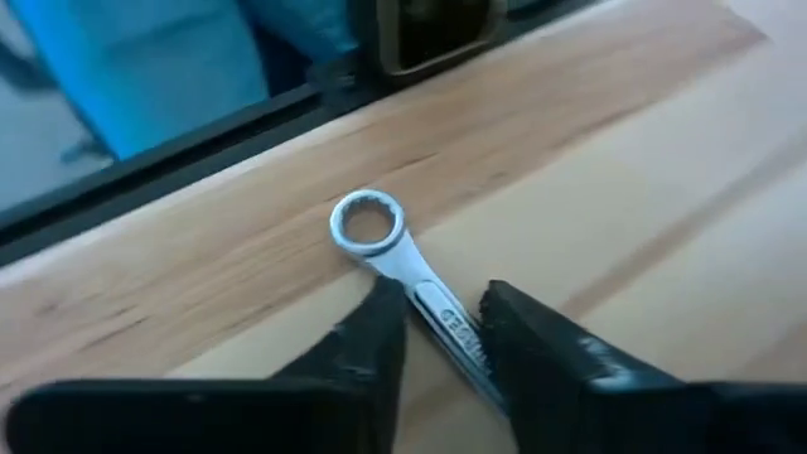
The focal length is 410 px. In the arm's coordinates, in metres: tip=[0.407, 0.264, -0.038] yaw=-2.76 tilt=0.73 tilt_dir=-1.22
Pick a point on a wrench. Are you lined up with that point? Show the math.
Wrench: pixel (416, 273)
Where the gripper would land if lowered vertically: (447, 298)
Gap right in the image ≈ -0.009 m
Gap up in the image ≈ 0.005 m
Image right, in the arm's axes = (cos(yaw), sin(yaw)) = (cos(-2.76), sin(-2.76)) = (-0.928, -0.372)
Image up, in the arm's axes = (-sin(yaw), cos(yaw)) = (0.372, -0.928)
Move = gap right × image right + gap up × image up = -0.009 × (-0.928, -0.372) + 0.005 × (0.372, -0.928) = (0.010, -0.001) m
Target = tip + move = (0.407, 0.264) + (0.010, -0.001) = (0.417, 0.263) m
Length of the move = √(0.010² + (-0.001)²) = 0.010 m
Lined up (within 0.02 m)? 0.010 < 0.02, so yes
